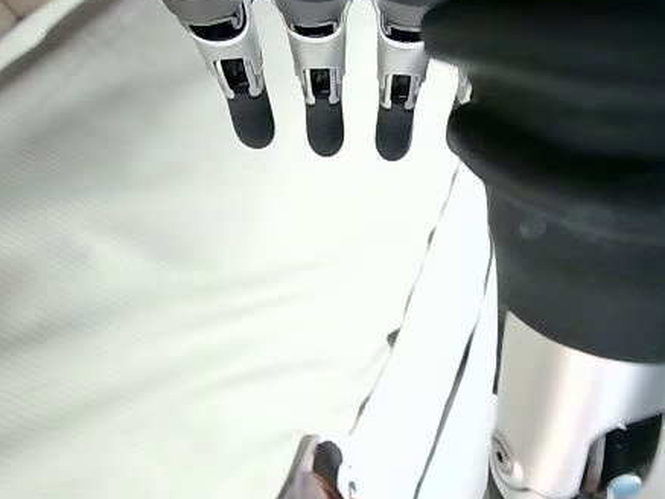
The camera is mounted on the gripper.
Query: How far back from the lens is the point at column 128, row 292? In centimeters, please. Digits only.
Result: 31.9
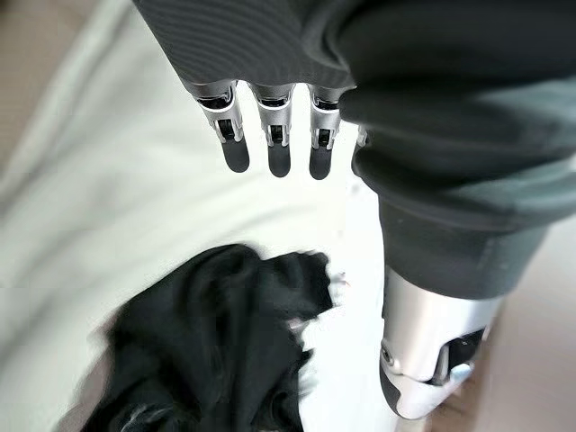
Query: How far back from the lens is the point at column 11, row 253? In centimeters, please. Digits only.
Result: 33.0
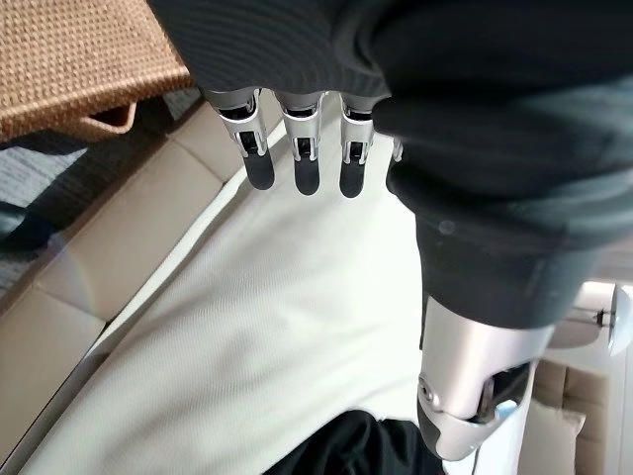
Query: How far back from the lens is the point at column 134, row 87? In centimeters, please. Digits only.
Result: 40.6
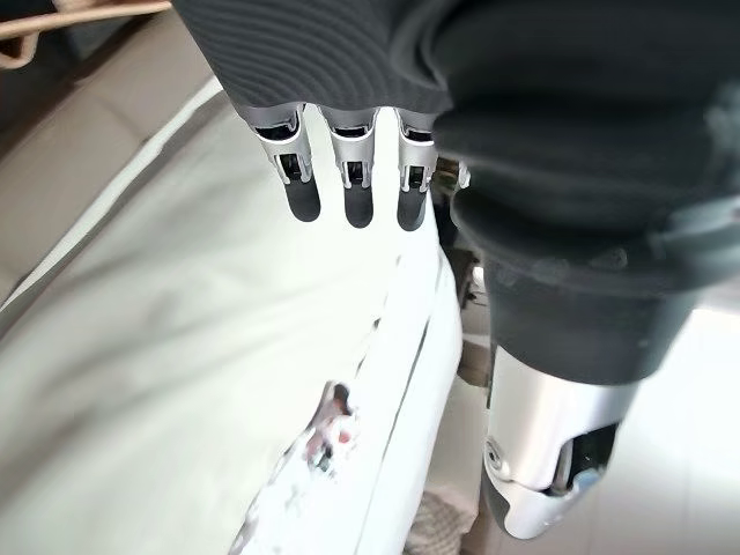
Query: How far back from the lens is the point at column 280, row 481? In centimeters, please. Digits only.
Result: 55.4
